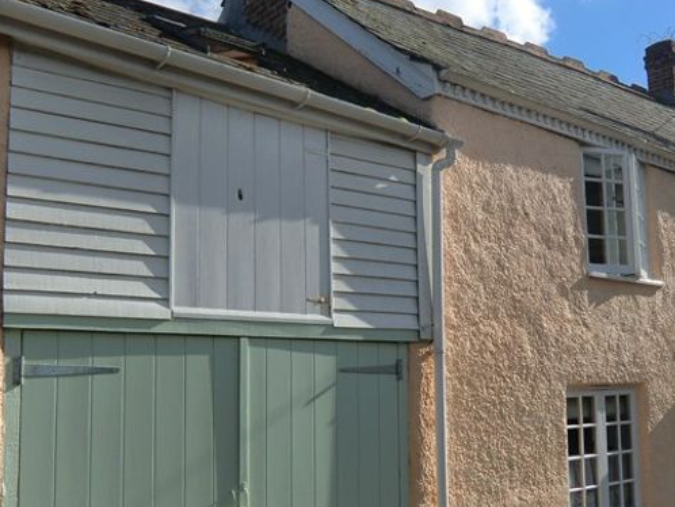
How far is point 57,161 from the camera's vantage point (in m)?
5.12

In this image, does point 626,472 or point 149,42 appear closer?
point 149,42

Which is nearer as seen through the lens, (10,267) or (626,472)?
(10,267)

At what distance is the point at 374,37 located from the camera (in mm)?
8068

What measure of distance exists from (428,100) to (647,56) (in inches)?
407

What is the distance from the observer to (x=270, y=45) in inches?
383

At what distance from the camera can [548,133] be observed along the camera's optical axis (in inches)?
341

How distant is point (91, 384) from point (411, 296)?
2.83 m

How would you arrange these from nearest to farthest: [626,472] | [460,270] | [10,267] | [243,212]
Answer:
[10,267] < [243,212] < [460,270] < [626,472]

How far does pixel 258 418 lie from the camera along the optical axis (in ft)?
18.7

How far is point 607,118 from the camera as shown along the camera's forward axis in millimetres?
9869

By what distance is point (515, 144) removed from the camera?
326 inches

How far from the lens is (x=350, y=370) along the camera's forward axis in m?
6.33

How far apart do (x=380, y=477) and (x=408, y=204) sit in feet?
7.43

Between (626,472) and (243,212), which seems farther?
(626,472)

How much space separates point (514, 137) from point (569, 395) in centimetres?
269

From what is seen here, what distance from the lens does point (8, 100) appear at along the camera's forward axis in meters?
5.02

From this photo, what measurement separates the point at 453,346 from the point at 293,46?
160 inches

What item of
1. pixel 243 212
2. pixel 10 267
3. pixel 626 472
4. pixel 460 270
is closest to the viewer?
pixel 10 267

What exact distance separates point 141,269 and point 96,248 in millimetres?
314

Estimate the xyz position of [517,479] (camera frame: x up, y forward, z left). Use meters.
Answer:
(-2.06, 7.47, -1.64)

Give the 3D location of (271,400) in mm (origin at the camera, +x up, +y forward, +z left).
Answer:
(-1032, 5811, 459)

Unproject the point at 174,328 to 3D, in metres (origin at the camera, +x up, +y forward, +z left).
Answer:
(-0.49, 5.36, 1.05)
